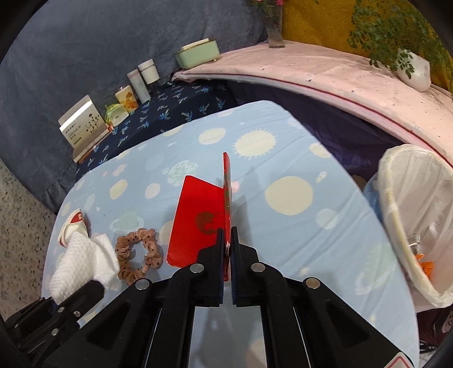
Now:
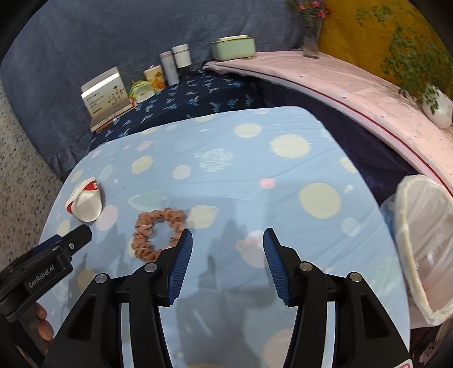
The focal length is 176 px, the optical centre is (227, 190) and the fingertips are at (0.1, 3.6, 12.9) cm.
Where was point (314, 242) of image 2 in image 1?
[286, 243]
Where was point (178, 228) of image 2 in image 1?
[150, 246]
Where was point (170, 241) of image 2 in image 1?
[145, 260]
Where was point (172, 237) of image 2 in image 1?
[146, 256]
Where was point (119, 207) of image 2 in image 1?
[102, 234]
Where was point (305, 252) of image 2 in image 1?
[276, 255]
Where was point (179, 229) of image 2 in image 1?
[150, 248]
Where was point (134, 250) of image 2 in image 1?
[118, 272]
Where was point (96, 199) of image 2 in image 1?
[82, 229]
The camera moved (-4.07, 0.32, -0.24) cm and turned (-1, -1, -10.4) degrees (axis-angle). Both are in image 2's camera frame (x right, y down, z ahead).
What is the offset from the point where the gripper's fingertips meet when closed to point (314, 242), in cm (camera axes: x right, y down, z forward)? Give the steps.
In image 1: (286, 243)
Lens distortion: too large to triangulate
Depth by eye ≈ 16.2 cm
Right of the camera ≈ 9.1 cm
Down from the camera ≈ 5.5 cm
Offset = (right, down, depth) - fingertips = (9.1, 5.5, 16.2) - (0.1, 3.6, 12.9) = (9.0, 1.9, 3.3) cm
Between the fingers? no
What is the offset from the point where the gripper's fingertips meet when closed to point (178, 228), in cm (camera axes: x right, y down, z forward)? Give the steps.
In image 1: (150, 246)
Lens distortion: too large to triangulate
Depth by eye ≈ 18.3 cm
Right of the camera ≈ -5.3 cm
Down from the camera ≈ 4.1 cm
Offset = (right, down, depth) - fingertips = (-5.3, 4.1, 18.3) - (0.1, 3.6, 12.9) = (-5.4, 0.5, 5.4) cm
Between the fingers? no
